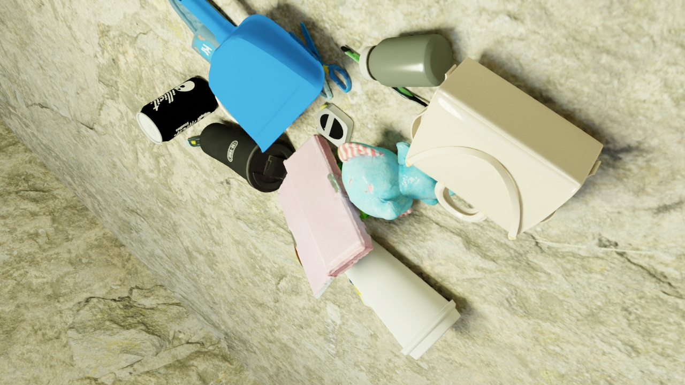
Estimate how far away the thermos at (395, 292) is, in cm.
90.6
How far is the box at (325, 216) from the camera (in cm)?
82.7
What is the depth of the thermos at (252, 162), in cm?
97.6
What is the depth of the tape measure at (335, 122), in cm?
79.6
